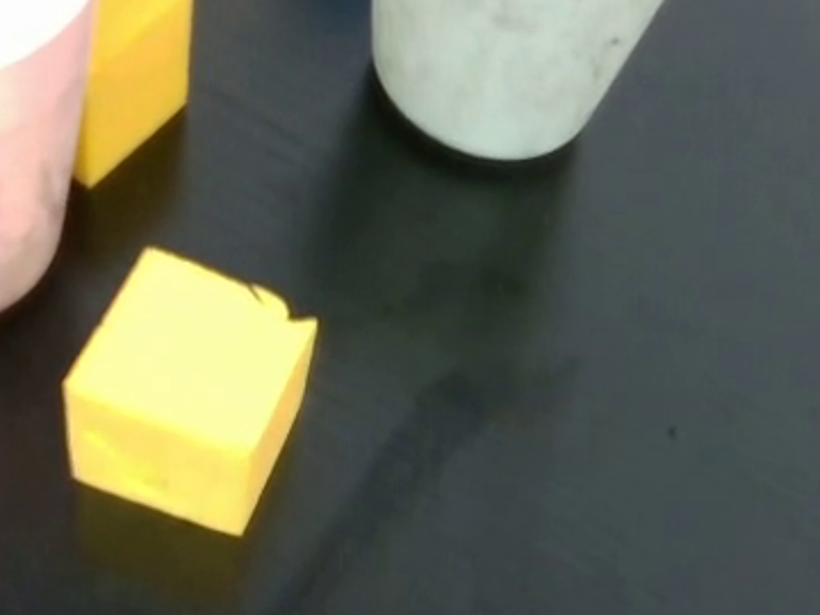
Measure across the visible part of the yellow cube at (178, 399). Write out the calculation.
Actual size ≈ 5.1 cm
Endpoints: (139, 502), (226, 279)
Apparent size = √((226 − 139)² + (502 − 279)²) = 239 px
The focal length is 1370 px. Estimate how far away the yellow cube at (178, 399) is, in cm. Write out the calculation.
Depth = focal length × actual size / apparent size = 1370 × 5.1 / 239 = 29.2 cm
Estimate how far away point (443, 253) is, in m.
0.354
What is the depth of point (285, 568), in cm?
29.9
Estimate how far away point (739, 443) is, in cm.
35.7
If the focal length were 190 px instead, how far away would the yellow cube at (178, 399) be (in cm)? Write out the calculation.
Depth = focal length × actual size / apparent size = 190 × 5.1 / 239 = 4.1 cm
